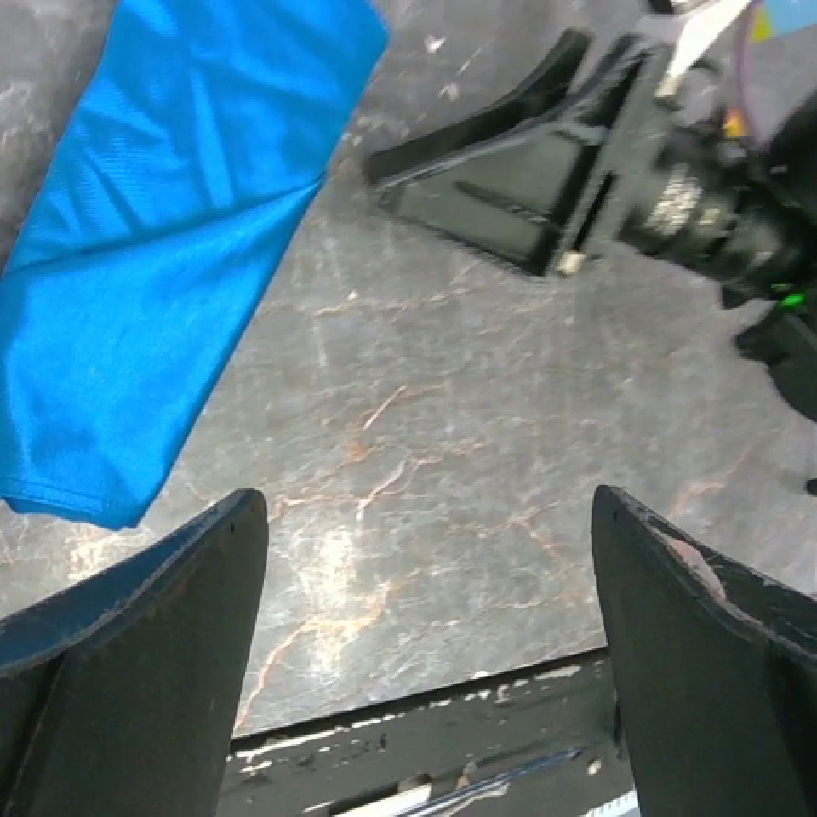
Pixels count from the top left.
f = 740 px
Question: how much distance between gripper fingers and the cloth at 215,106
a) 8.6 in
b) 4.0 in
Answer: a

